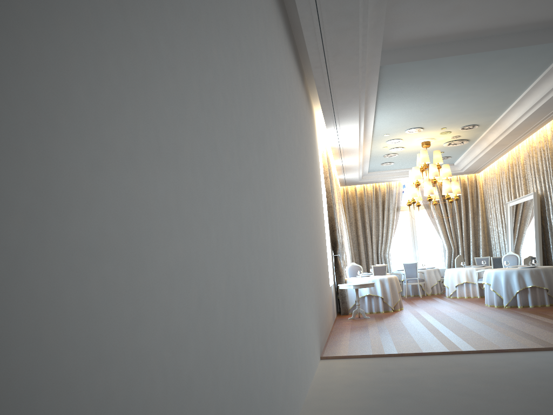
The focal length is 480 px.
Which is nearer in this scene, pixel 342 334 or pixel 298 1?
pixel 298 1

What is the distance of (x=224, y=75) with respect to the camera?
8.58 ft

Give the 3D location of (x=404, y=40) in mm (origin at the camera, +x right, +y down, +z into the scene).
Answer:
(1973, -2563, 7368)

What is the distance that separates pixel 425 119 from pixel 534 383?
7.27 m

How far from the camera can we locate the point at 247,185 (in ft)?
9.67

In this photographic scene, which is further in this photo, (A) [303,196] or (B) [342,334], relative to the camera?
(B) [342,334]

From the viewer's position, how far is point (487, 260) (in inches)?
612

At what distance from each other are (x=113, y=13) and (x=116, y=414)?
1.09m

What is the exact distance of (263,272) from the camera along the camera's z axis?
10.4 ft

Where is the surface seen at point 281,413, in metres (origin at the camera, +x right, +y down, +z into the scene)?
(0.04, 1.45, 3.38)

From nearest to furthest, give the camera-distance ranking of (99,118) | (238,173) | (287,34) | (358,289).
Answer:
(99,118), (238,173), (287,34), (358,289)

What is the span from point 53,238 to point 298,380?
373cm

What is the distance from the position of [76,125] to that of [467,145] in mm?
13972

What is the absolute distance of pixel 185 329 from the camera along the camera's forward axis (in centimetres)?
171

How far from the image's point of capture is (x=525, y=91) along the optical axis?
937 cm

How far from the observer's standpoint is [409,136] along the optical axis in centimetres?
1225

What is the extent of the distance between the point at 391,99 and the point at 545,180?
518cm

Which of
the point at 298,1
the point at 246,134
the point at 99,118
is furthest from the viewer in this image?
the point at 298,1

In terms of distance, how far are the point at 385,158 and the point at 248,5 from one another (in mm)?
11681

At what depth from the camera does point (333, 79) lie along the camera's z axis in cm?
738

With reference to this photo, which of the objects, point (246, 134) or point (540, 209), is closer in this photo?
point (246, 134)

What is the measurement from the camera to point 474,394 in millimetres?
4436

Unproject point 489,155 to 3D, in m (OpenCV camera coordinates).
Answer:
(6.26, -1.53, 14.07)
